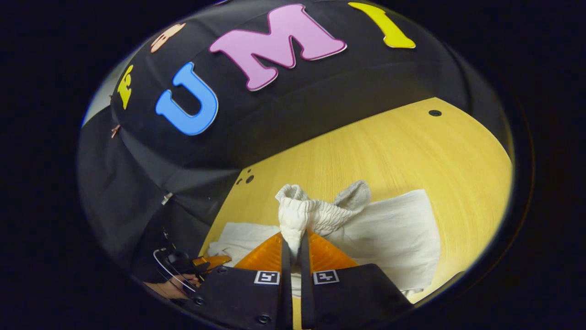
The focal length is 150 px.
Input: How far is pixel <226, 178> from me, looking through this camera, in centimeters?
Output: 72 cm
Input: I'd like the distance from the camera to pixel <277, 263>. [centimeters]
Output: 8 cm
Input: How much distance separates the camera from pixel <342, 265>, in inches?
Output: 3 in
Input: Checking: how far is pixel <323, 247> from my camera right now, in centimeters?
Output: 10 cm
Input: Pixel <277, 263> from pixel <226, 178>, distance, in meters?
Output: 0.73 m
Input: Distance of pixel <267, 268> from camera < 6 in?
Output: yes
